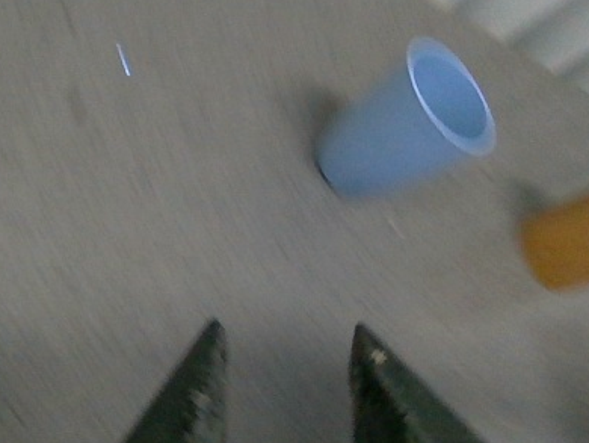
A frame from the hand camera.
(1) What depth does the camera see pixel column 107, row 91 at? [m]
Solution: around 0.344 metres
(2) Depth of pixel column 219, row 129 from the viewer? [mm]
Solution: around 399 millimetres
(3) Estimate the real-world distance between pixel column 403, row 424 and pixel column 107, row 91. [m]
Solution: around 0.311 metres
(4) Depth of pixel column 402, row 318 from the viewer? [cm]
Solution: around 46.6 centimetres
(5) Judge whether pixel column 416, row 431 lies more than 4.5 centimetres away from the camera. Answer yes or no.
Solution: yes
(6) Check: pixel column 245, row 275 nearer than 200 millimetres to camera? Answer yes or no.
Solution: no
